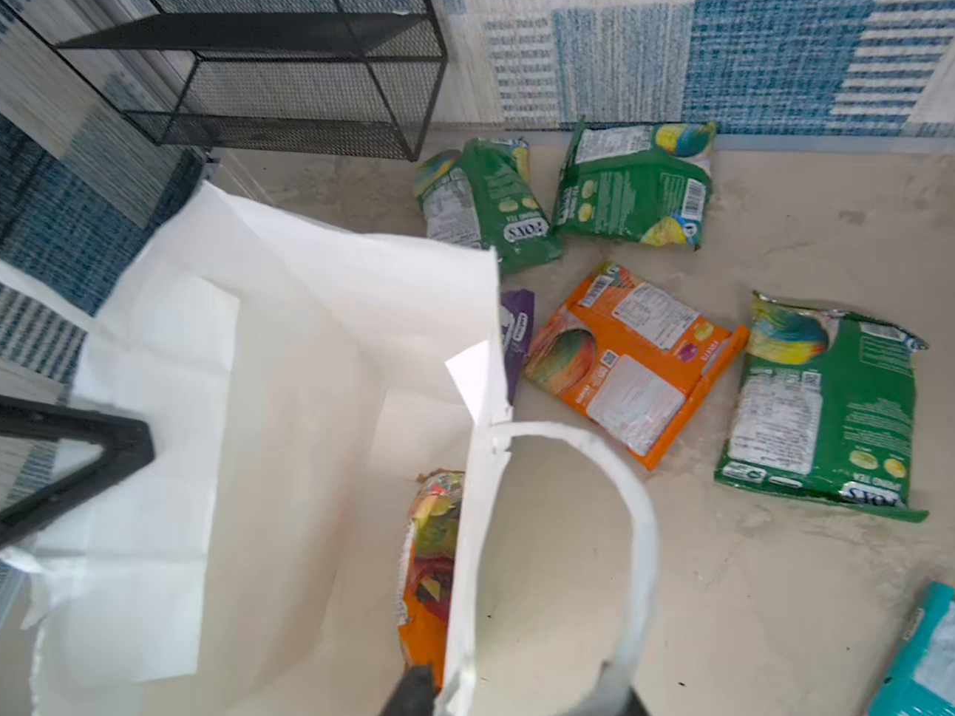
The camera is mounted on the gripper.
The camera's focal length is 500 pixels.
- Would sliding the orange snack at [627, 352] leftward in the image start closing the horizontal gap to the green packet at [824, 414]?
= no
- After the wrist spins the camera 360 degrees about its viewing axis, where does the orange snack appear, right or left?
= right
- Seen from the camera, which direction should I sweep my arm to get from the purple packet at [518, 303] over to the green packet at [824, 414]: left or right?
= right
